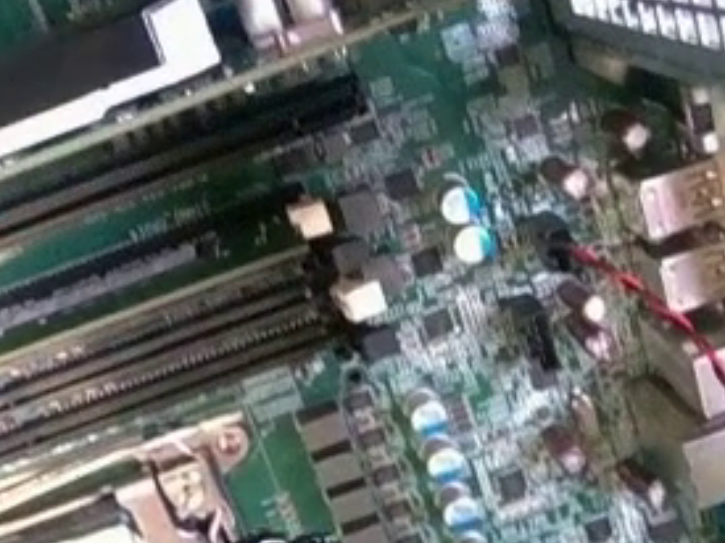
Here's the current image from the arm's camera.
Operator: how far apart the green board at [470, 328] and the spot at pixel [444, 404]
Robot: 19 mm
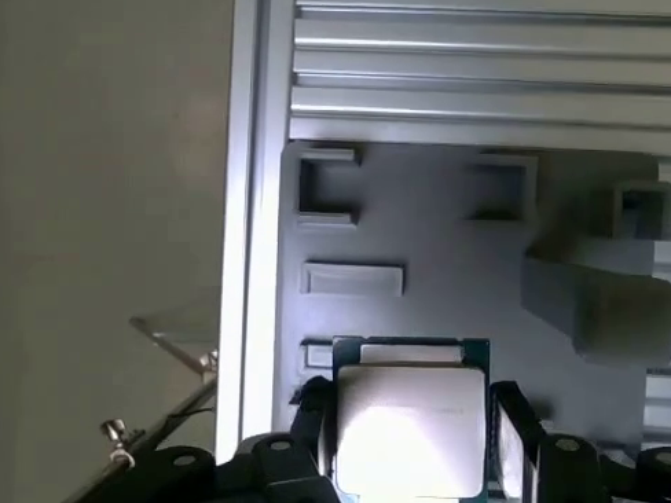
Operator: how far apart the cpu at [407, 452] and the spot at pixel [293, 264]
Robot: 188 mm
